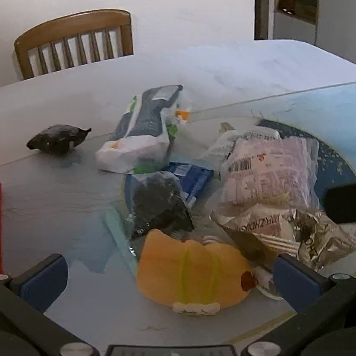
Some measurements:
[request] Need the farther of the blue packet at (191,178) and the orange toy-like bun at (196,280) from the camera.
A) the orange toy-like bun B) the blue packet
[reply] B
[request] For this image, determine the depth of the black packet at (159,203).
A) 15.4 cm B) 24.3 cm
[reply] B
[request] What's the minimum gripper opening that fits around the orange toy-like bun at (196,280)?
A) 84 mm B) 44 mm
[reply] B
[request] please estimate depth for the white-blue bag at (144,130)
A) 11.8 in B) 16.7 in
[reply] A
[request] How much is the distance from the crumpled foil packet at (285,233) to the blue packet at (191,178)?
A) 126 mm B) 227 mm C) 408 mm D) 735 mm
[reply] A
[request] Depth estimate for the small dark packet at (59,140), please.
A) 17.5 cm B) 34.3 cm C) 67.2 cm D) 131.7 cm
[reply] B
